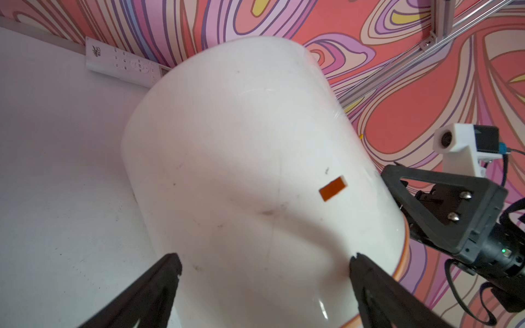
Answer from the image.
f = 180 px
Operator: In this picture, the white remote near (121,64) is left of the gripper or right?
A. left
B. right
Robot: A
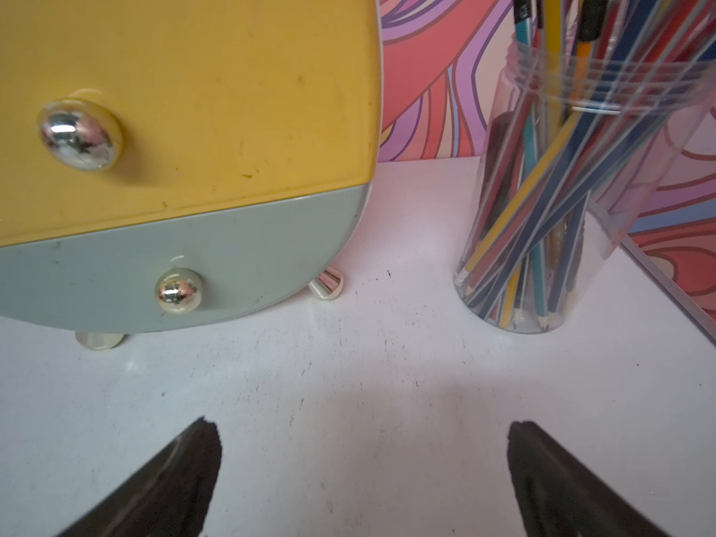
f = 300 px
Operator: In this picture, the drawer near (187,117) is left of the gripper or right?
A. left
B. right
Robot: A
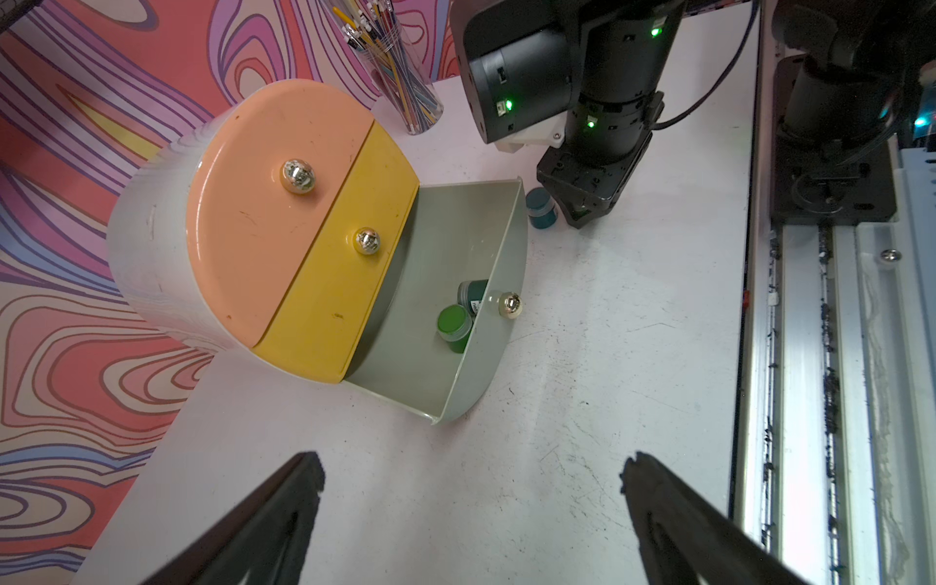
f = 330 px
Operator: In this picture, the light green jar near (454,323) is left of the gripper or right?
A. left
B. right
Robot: A
